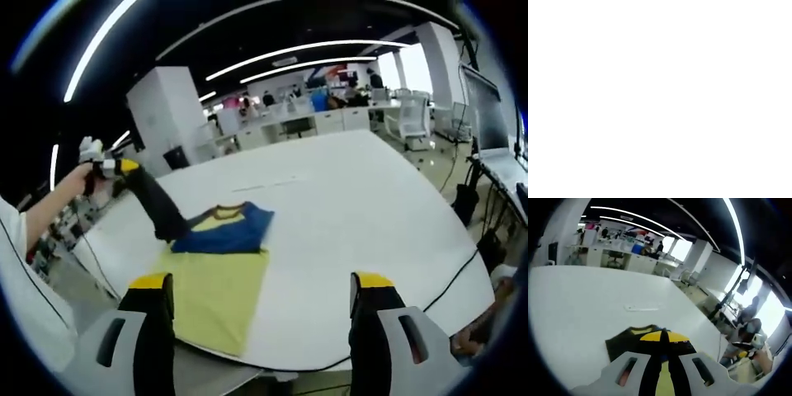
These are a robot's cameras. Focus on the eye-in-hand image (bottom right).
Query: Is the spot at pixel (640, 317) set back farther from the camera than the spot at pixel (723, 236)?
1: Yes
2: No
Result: 2
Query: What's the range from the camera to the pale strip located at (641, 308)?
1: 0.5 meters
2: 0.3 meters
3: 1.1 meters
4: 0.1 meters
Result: 1
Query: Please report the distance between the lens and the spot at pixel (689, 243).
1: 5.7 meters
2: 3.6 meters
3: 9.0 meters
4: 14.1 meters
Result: 1
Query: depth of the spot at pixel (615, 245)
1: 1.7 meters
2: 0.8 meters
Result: 1
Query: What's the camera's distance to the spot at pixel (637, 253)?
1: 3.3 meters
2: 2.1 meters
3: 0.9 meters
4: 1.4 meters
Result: 2
